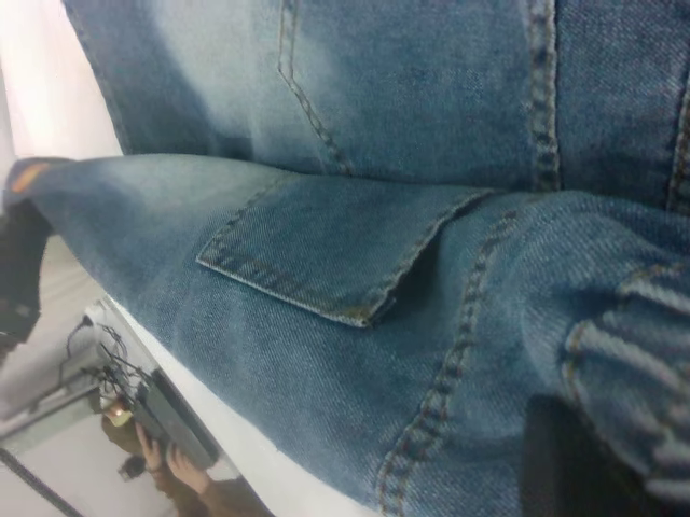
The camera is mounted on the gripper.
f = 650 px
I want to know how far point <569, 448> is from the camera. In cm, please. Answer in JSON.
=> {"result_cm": 10.1}
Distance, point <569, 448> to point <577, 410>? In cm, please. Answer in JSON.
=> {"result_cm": 1.2}
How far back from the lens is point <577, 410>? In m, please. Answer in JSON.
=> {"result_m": 0.111}
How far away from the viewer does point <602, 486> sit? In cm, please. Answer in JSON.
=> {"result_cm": 9.1}
